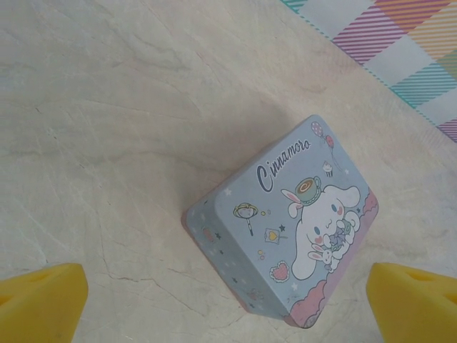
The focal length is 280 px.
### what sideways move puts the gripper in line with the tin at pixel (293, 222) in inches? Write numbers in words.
right by two inches

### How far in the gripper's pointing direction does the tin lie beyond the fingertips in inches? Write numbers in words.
five inches

